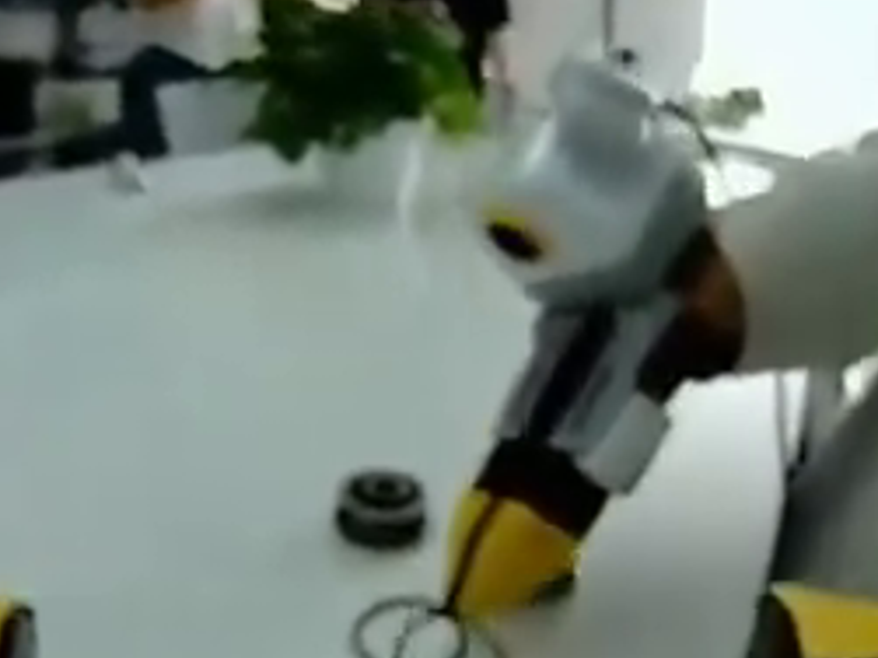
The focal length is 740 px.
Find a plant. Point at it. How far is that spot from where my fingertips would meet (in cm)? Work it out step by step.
Where the fingertips would meet: pixel (401, 610), depth ≈ 11.6 cm
Plant: pixel (351, 71), depth ≈ 91.9 cm
Ahead = object depth − fingertip depth = 91.9 − 11.6 = 80.3 cm
Right of the fingertips ≈ -4.1 cm
Down from the fingertips ≈ -30.0 cm
Total distance = √(ahead² + right² + down²) = √(80.3² + (-4.1)² + (-30.0)²) = 85.8 cm
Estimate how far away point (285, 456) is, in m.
0.39
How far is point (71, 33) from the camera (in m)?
2.70
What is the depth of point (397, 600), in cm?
28.1
